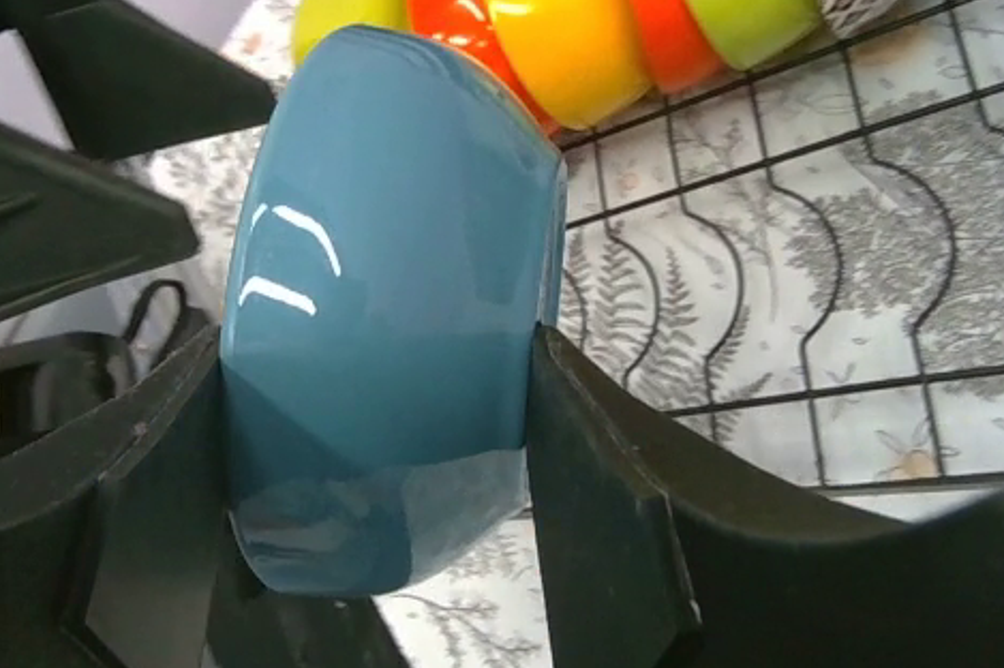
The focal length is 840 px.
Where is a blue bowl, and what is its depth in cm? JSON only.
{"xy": [397, 270], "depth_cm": 12.6}
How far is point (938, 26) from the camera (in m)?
0.315
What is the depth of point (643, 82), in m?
0.336
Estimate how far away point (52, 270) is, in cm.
19.1
